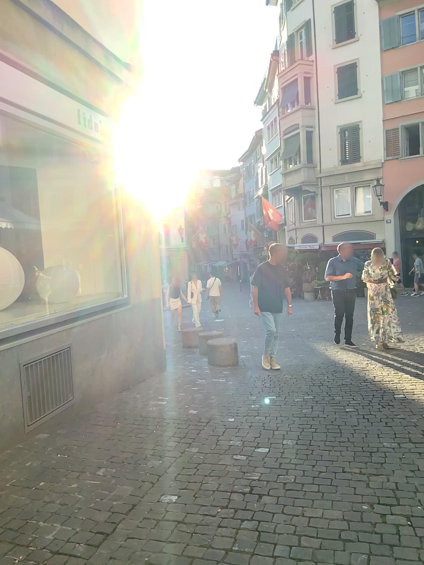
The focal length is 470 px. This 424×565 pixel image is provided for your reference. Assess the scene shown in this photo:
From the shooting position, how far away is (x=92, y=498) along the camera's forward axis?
2.88 meters

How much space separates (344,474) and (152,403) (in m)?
2.35

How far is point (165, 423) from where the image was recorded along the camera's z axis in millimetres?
4297

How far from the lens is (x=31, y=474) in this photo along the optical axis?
320cm

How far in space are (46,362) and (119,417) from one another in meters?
0.86

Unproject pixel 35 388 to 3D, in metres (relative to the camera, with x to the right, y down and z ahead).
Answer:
(-1.52, 0.97, 4.08)

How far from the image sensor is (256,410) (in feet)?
15.3

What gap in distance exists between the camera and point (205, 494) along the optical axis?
9.53 ft

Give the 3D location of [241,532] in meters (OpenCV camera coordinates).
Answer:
(0.16, 1.35, 2.48)

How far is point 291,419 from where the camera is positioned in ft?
14.3

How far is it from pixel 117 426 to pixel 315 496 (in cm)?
202

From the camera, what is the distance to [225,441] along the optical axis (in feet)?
12.5

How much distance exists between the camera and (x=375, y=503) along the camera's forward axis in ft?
8.91

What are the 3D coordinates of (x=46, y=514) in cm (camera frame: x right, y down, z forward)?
(-94, 137, 270)

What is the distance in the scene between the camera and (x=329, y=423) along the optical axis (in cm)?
416
